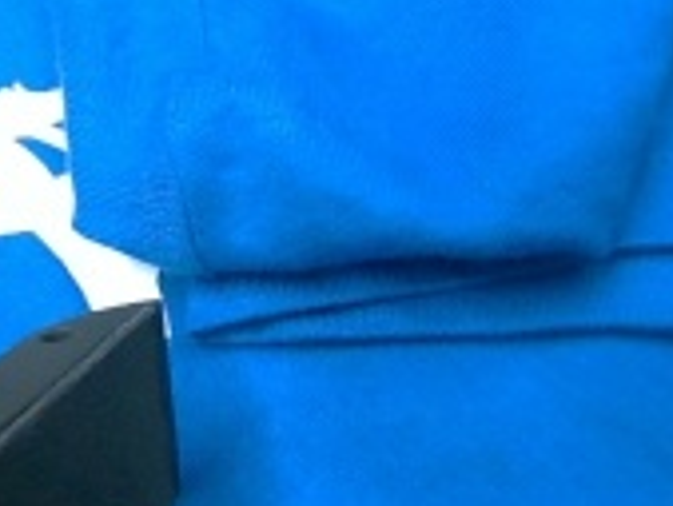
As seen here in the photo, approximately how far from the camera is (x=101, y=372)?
0.244 feet

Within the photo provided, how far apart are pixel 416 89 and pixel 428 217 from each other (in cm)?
1.8

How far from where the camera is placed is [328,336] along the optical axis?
0.09m

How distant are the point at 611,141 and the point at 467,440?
33 mm

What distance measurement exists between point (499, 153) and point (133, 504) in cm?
4.7

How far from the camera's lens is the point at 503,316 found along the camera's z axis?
0.09m

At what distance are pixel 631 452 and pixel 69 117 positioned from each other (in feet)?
0.24

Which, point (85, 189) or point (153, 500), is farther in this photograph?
point (85, 189)

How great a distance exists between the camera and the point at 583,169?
8.4cm

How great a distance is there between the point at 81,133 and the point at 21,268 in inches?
0.65

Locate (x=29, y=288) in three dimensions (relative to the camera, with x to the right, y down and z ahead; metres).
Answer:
(-0.032, 0.004, 0.102)

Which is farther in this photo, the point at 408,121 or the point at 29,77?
the point at 29,77

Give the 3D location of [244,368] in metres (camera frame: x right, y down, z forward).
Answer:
(-0.009, 0.012, 0.092)

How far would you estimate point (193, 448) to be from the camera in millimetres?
89

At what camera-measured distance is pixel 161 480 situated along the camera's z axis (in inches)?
3.24

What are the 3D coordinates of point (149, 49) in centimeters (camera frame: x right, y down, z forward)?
(-2.1, -2.4, 10.8)

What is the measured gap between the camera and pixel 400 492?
8.2 cm

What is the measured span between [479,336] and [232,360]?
26 mm

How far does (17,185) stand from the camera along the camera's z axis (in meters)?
0.11

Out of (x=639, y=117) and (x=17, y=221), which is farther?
(x=17, y=221)

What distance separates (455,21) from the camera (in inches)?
3.95
